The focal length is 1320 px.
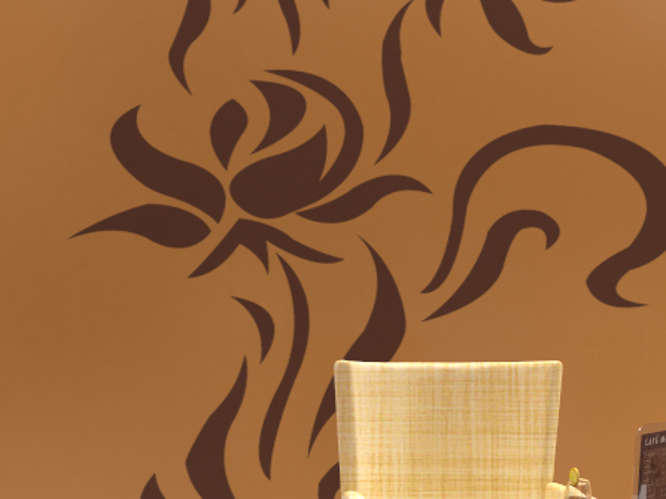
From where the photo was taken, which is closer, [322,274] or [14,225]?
[14,225]

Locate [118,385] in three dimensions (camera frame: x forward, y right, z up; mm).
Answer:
(4086, -662, -417)

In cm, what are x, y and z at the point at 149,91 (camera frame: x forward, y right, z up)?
(406, -57, 49)

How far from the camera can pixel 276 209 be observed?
418 cm

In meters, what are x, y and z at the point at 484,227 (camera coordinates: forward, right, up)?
(4.37, 0.50, 0.07)

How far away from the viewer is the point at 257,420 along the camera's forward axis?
13.8ft

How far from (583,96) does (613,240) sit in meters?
0.50

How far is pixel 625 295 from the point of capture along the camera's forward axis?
4511 mm

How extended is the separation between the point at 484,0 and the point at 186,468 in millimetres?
1788

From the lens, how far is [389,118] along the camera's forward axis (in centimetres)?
426

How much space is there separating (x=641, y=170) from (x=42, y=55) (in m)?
2.02

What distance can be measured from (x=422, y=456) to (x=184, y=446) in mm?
785

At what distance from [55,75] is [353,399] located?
136 cm

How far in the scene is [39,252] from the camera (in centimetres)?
400

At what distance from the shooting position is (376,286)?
4.28m

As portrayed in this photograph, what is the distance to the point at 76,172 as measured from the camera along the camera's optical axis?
158 inches

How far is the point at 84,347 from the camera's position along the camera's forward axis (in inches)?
160

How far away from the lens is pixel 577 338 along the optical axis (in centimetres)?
448

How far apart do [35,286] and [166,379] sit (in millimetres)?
497

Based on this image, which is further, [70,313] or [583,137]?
[583,137]

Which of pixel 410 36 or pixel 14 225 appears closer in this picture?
pixel 14 225
